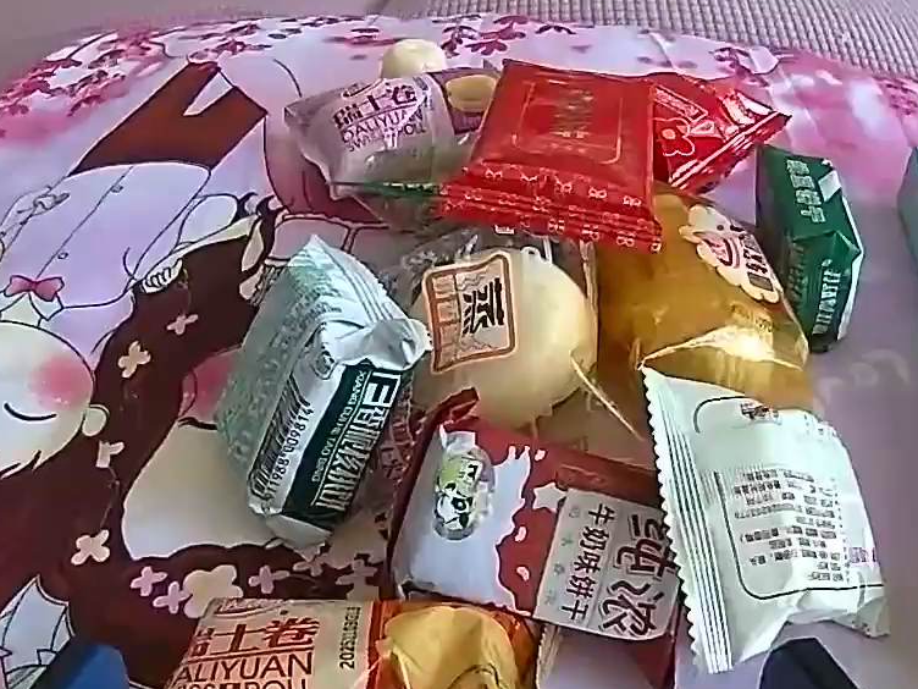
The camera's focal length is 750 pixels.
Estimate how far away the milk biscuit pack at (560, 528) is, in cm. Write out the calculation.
True size ≈ 3.9 cm
Endpoints: (527, 615), (590, 453)
Size in the image = √((590 - 527)² + (615 - 453)²) = 174 px
Distance from the camera = focal length · true size / size in the image = 750 · 3.9 / 174 = 16.8 cm
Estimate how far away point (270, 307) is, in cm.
20.2
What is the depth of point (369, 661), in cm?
13.7
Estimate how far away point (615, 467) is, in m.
0.167
